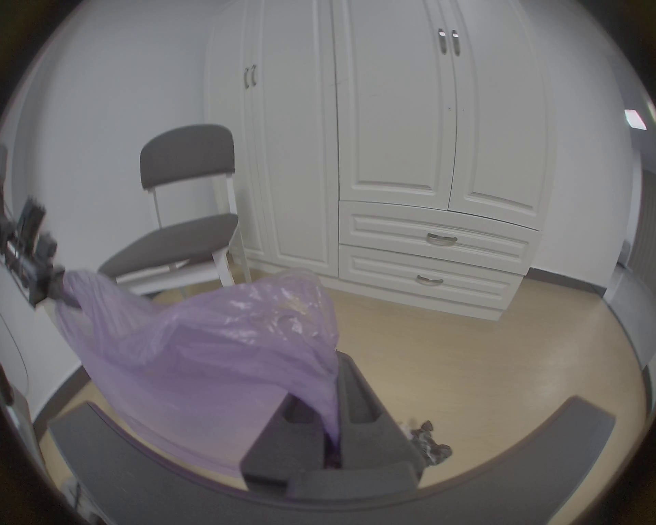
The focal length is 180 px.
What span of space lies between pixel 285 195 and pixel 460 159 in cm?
68.8

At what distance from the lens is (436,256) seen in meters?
0.60

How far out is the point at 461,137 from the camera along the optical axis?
0.40 metres

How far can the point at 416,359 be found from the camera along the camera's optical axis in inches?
20.76

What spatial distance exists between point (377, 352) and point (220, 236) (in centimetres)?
59.8

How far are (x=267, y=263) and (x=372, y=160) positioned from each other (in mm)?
775

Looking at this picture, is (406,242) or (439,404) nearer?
(439,404)

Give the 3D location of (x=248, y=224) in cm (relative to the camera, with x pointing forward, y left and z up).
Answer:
(92.3, 44.6, 21.5)

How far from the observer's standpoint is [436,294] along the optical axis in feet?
2.22

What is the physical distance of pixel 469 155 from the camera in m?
0.41

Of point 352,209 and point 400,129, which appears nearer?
point 400,129

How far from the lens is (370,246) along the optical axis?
0.70 meters

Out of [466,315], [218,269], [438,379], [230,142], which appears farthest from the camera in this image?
[466,315]

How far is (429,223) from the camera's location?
22.22 inches

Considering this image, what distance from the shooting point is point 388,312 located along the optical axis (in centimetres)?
74.3

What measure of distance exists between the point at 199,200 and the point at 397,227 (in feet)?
4.05

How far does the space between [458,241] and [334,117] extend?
0.62m

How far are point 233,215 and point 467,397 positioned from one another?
98.7cm

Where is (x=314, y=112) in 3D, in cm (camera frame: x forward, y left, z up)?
(53.4, 5.3, 55.9)

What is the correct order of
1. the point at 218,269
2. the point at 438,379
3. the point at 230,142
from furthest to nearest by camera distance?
the point at 230,142, the point at 438,379, the point at 218,269

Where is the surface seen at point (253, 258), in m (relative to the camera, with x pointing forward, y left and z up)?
(1.039, 0.463, 0.030)

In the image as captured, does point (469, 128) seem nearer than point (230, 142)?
Yes

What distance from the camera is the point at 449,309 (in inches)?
26.97
